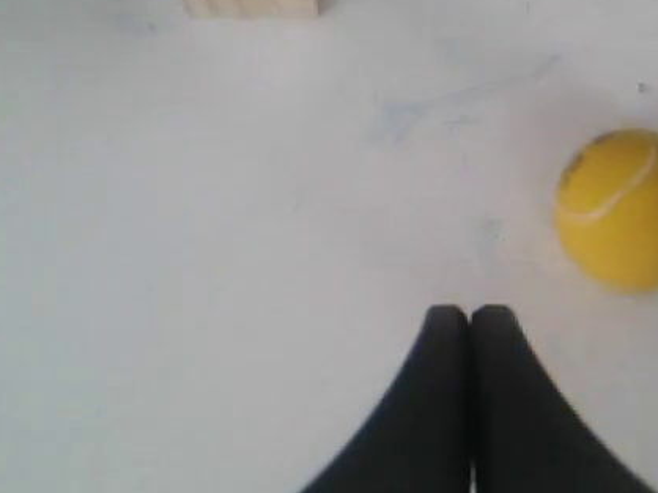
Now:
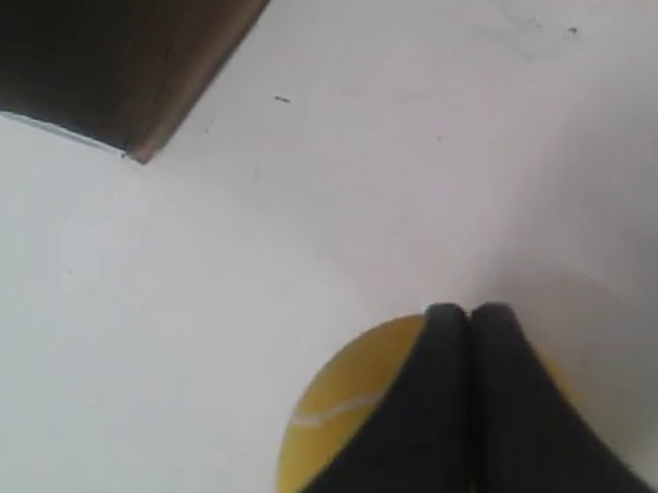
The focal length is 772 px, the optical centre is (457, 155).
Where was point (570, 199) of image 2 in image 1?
[120, 111]
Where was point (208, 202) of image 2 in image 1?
out of view
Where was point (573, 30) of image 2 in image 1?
[153, 26]
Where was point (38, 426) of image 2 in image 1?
out of view
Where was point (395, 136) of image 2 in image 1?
[29, 57]
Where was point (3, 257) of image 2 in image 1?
out of view
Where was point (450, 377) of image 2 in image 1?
on the gripper
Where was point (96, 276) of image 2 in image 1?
out of view
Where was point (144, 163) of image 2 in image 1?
out of view
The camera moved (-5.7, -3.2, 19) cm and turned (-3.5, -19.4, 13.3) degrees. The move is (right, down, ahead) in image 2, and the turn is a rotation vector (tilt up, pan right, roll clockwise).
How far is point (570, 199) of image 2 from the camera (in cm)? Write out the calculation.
Match in image 1: (120, 111)
Lens distortion: small
With the camera's turn undone = (120, 111) rotated by (3.5, 19.4, -13.3) degrees = (392, 113)
Parallax in x = 392 - 570 = -178 px
Pixels from centre = 392 - 457 = -65 px
Depth = (focal length * move right - pixels from centre * move ahead) / parallax = (772 * (-5.7) - (-65) * 19) / (-178) = (-4400.4 - (-1235)) / (-178) = -3165.4 / (-178) = 17.8 cm
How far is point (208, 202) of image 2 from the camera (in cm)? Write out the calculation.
Match in image 1: out of view, so can't triangulate
Depth by eye ≈ 22.9 cm
